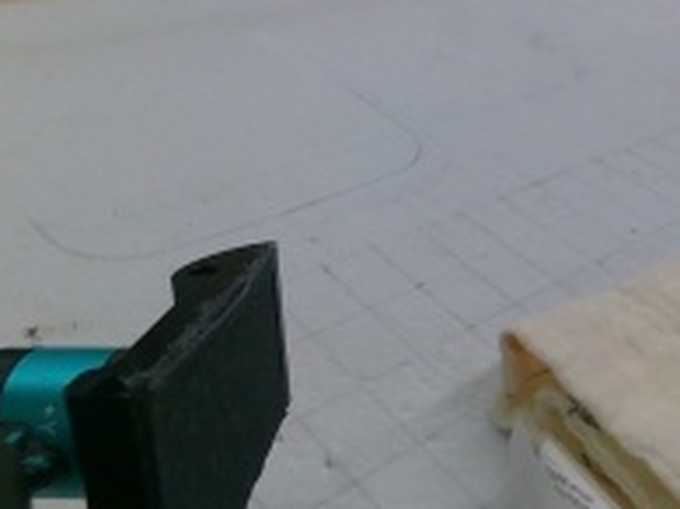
1. Estimate the camera's range to the surface at <109, 256>. A rough figure will do.
25 cm
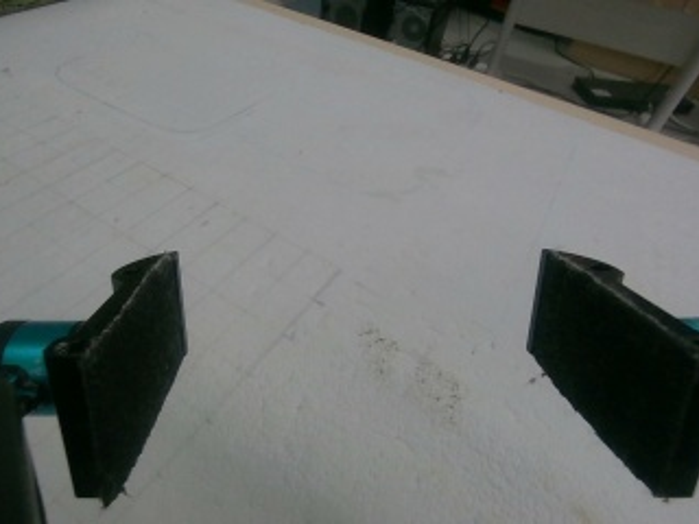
2. Estimate the camera's range to the surface at <197, 343>. A rough figure will do.
19 cm
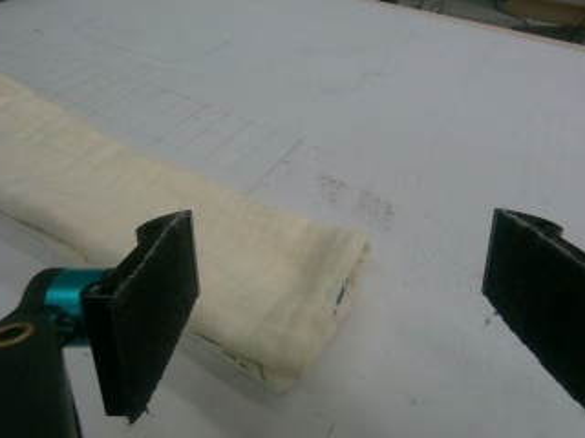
3. Estimate the camera's range to the surface at <165, 212>. A rough figure will do.
20 cm
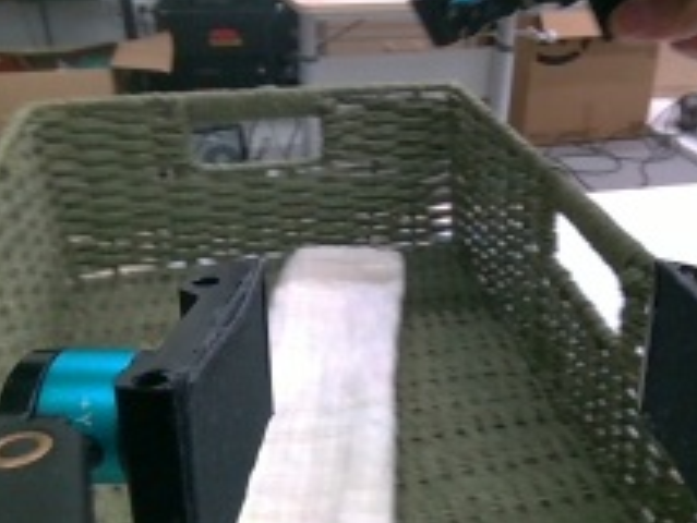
4. Estimate the camera's range to the surface at <50, 217>. A rough figure will do.
43 cm
